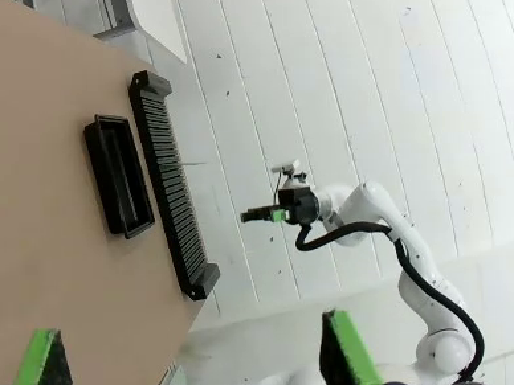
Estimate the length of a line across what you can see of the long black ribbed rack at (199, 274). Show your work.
Physical span ≈ 47.3 cm
Edge pixels: (144, 72), (203, 297)
Span in pixels = √((203 - 144)² + (297 - 72)²) = 233 px
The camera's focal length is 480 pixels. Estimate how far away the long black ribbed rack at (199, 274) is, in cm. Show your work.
Depth = focal length × physical span / span in pixels = 480 × 47.3 / 233 = 97.4 cm
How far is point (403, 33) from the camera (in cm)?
197.0
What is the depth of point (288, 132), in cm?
210.1
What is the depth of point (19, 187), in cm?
49.2
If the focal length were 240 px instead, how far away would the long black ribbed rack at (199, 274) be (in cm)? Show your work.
Depth = focal length × physical span / span in pixels = 240 × 47.3 / 233 = 48.7 cm
